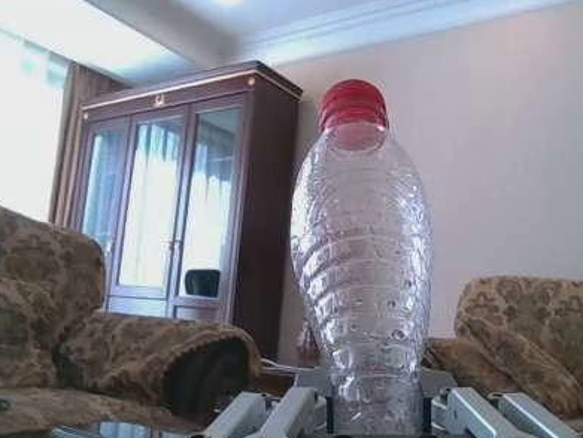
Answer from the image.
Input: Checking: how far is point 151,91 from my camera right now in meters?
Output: 3.64 meters
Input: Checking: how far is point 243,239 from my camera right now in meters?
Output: 3.05 meters
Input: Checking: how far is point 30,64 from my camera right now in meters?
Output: 3.95 meters
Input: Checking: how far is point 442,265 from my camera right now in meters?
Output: 2.64 meters
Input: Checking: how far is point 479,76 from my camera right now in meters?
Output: 2.84 meters
